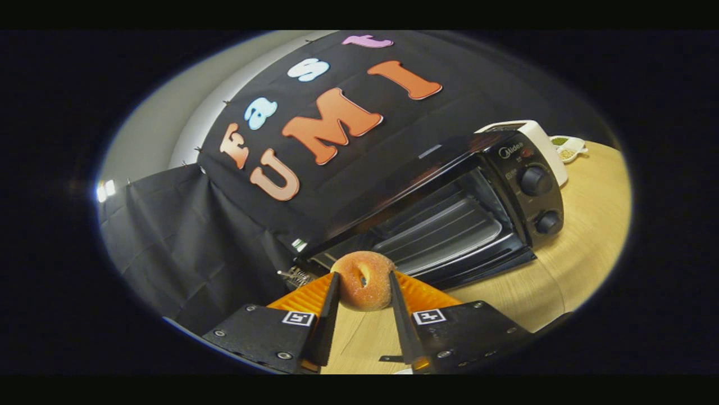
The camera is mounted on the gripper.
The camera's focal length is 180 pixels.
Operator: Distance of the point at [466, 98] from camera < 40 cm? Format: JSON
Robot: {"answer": false}
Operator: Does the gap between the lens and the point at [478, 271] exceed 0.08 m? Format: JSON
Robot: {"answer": true}
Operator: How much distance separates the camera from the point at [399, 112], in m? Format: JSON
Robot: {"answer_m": 0.622}
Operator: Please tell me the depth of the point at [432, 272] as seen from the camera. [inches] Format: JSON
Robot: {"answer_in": 9.2}
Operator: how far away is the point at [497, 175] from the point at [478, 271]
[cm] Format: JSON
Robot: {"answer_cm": 14.1}
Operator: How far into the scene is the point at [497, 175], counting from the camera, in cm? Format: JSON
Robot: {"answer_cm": 13.9}
